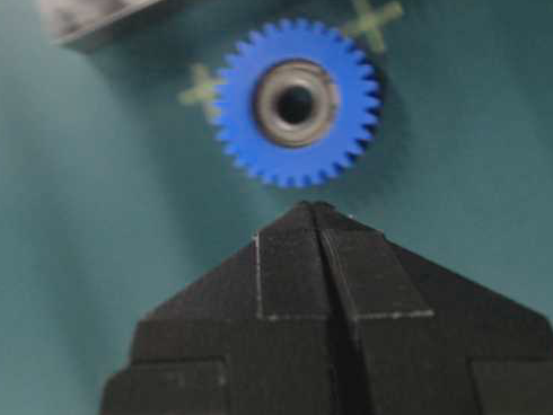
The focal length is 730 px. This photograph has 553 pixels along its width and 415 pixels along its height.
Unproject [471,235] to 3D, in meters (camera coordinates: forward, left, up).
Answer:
(0.282, -0.075, -0.011)

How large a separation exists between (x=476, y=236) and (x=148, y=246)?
13.6cm

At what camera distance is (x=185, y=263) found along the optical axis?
31.0cm

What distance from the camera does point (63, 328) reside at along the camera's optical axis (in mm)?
327

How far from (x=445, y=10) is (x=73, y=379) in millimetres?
222

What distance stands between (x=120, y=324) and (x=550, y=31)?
21.1cm

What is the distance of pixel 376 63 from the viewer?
0.288 m

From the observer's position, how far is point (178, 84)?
31.0 cm

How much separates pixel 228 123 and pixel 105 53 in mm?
71

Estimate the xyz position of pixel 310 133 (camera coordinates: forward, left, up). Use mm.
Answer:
(285, -13, 29)

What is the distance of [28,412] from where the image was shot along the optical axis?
333mm

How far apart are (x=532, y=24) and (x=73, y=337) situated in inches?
9.07

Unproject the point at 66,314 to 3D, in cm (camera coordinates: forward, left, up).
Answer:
(32.6, 9.4, -4.7)

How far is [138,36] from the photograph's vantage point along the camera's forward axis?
31.4 cm

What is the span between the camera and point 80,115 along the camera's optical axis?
12.57 inches

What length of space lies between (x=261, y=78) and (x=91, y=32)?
74 millimetres

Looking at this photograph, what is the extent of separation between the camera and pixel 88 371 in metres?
0.325

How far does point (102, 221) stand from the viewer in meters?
0.319
